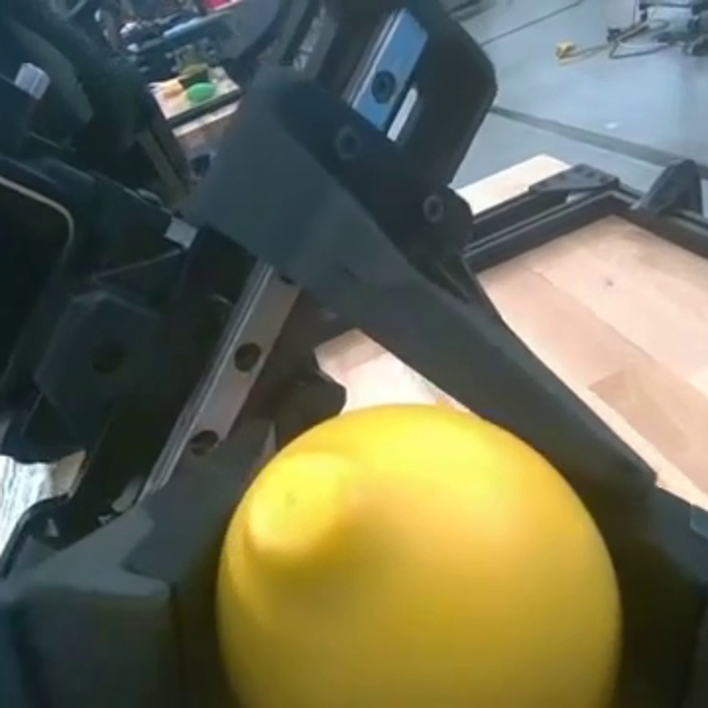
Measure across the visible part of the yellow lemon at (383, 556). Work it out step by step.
Real size ≈ 4.2 cm
Opposite edges: (223, 556), (606, 556)
Size in the image = 606 - 223 = 383 px
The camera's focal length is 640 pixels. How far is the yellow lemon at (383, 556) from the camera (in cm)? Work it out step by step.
Distance = focal length · real size / size in the image = 640 · 4.2 / 383 = 7.0 cm
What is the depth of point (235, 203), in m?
0.105
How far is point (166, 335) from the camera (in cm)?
13.0
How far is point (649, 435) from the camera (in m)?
0.358
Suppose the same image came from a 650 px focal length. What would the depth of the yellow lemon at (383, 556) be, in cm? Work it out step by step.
Distance = focal length · real size / size in the image = 650 · 4.2 / 383 = 7.1 cm
